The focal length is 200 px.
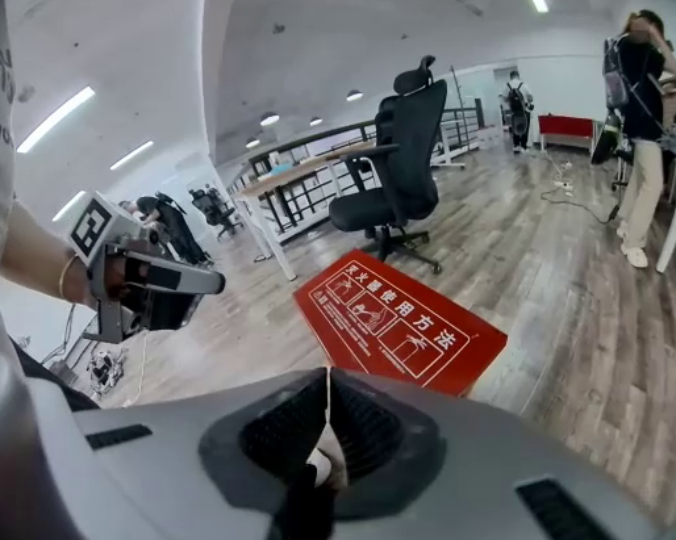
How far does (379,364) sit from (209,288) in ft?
0.734

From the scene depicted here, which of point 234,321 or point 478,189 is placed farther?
point 478,189

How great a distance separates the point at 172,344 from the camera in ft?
4.319

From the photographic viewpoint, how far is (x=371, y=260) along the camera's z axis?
1.366ft

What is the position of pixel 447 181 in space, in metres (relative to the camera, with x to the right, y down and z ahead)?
(1.479, -1.181, 2.373)

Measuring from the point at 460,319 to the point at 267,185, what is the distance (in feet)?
4.283

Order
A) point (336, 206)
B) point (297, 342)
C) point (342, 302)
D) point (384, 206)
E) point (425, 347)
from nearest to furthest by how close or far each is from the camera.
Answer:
point (425, 347)
point (342, 302)
point (384, 206)
point (297, 342)
point (336, 206)

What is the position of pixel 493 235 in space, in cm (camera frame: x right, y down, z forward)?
(110.7, -24.3, 120.7)

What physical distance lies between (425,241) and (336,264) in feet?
3.776

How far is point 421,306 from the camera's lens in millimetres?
286

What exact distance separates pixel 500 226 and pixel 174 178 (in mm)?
7135

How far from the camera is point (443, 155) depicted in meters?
3.075

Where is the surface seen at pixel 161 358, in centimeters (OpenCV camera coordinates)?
(-144.3, 72.4, 120.8)

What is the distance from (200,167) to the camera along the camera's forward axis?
15.367 ft

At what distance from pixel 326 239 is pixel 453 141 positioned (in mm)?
4022

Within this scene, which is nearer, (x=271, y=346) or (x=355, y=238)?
(x=271, y=346)

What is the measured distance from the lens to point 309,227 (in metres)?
2.430

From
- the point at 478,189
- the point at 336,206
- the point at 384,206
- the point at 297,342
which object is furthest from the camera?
the point at 478,189

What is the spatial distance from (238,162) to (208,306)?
7021 millimetres

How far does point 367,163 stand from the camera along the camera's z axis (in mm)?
2036

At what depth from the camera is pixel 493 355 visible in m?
0.191

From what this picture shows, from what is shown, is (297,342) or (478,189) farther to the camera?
(478,189)

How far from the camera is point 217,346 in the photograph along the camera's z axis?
1164 millimetres
